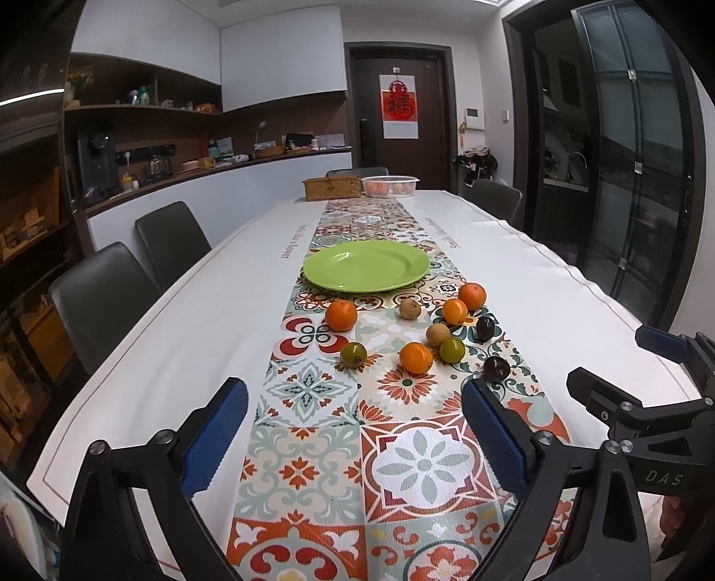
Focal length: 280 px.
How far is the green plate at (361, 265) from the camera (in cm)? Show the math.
Actual size: about 21.8 cm
Edge pixels: (303, 266), (429, 266)
Size in pixels = 429 - 303 = 126 px
Depth = focal length * actual size / size in pixels = 280 * 21.8 / 126 = 48.4 cm
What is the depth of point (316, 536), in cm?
13.9
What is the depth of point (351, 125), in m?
2.019
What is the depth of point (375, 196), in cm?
116.0
